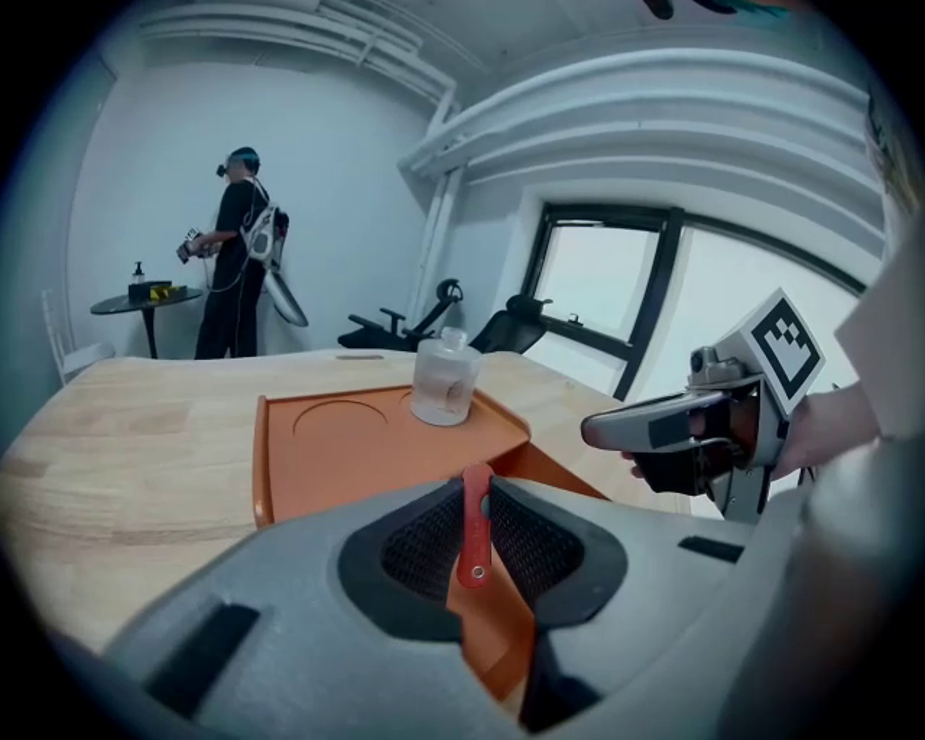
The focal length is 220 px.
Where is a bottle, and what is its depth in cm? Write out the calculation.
Pixel: (442, 377)
Edges: (414, 372), (475, 381)
Span in the image = √((475 - 414)² + (381 - 372)²) = 62 px
Actual span ≈ 5.9 cm
Depth = focal length × actual span / span in the image = 220 × 5.9 / 62 = 20.9 cm
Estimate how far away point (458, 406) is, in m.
0.209
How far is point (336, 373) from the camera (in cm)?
39.6
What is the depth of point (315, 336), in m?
1.674
